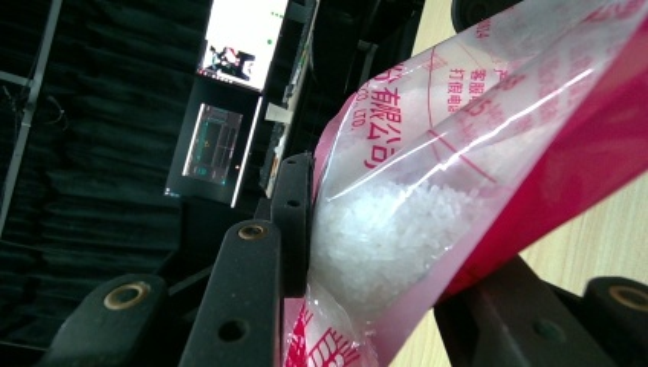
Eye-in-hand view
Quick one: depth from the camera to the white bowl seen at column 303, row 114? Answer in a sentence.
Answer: No white bowl in view, so I can't say.
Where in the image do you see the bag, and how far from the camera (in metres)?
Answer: column 428, row 222, 0.07 metres
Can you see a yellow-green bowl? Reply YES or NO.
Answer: NO
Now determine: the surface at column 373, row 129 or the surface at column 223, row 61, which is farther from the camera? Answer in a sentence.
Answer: The surface at column 223, row 61 is farther.
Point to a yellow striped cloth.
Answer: This image doesn't seem to have a yellow striped cloth in it.
